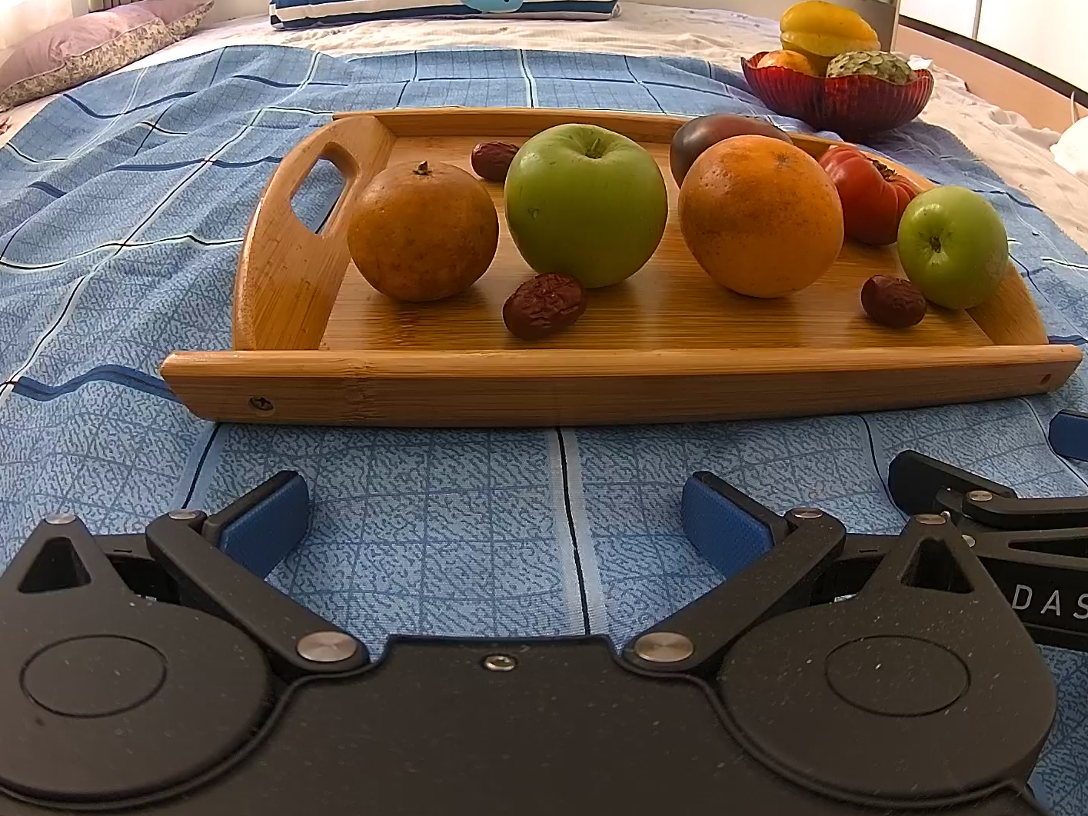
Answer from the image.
If a robot misplaced the green apple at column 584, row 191 onto the ribbed red tomato at column 875, row 195's location, which direction in the image fixes it, right or left?
left
If the arm is centered on the ribbed red tomato at column 875, row 195 and needs to be centered on the green apple, does it move left or right in the camera view?
left
To slide the blue checked cloth at column 38, row 306 to the horizontal centre of the photo, which way should it move, right or left?
right
